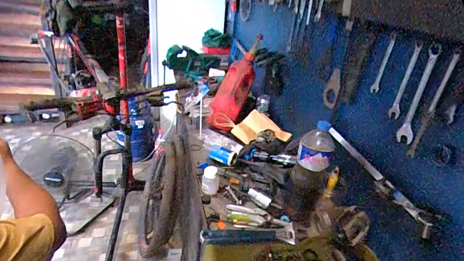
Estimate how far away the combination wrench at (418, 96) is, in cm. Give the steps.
Edges: (438, 44), (406, 144)
True span parallel to the image plane ~ 22.2 cm
Apparent span = sqrt((438 - 406)**2 + (144 - 44)**2) = 105 px
Focal length ~ 300 px
Distance from the camera = focal length * true span / apparent span = 300 * 22.2 / 105 = 63.4 cm
